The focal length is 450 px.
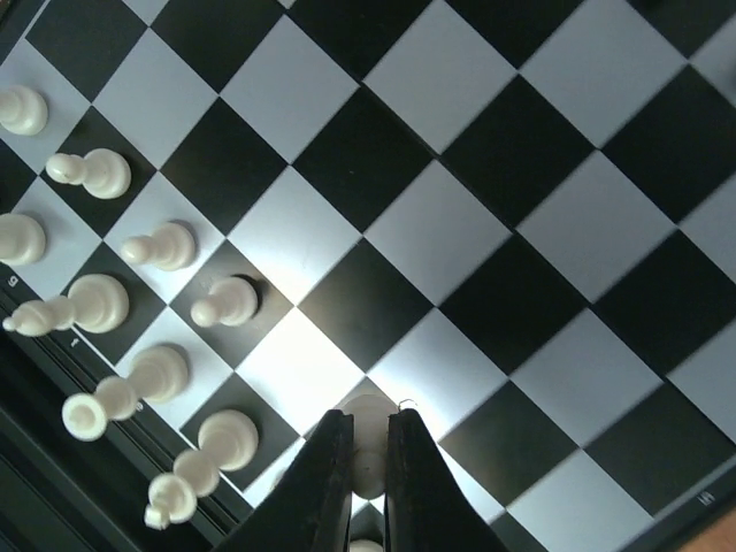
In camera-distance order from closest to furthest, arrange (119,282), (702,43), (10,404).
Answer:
(702,43), (119,282), (10,404)

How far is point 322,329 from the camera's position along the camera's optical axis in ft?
0.474

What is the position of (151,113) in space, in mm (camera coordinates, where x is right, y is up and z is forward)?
(-70, 52, 144)

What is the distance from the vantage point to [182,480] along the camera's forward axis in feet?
0.387

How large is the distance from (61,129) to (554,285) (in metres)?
0.167

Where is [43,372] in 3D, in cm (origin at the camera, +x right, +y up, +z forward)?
(-13.3, -4.0, 18.2)

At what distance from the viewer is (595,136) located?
12.6 cm

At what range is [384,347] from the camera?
5.61 inches

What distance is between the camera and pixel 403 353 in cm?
14.2

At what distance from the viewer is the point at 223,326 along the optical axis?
0.149m

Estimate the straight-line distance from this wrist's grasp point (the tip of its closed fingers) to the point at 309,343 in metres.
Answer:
0.056

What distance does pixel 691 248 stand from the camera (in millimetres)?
127

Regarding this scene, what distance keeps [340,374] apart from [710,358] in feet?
0.361

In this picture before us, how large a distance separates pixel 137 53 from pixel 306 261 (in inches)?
3.37

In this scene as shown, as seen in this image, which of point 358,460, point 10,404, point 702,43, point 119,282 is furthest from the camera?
point 10,404

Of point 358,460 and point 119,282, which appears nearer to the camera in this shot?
point 358,460

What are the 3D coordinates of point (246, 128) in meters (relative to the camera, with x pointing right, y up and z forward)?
(-0.038, 0.046, 0.140)

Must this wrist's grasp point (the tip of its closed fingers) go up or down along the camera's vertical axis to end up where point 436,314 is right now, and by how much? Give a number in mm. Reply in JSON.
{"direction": "up", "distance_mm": 22}

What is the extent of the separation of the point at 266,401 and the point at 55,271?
87 mm

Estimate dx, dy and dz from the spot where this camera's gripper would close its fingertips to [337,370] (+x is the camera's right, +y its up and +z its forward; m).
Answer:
(-0.011, 0.003, 0.050)

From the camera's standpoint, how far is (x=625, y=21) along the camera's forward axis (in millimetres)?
121

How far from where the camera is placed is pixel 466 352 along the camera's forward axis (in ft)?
0.457

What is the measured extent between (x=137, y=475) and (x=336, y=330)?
0.111 m

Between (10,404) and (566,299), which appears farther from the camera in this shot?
(10,404)

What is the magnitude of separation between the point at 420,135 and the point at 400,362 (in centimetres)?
7.0

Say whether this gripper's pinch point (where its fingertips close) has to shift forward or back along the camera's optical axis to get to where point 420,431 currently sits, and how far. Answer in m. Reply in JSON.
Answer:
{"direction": "back", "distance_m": 0.019}
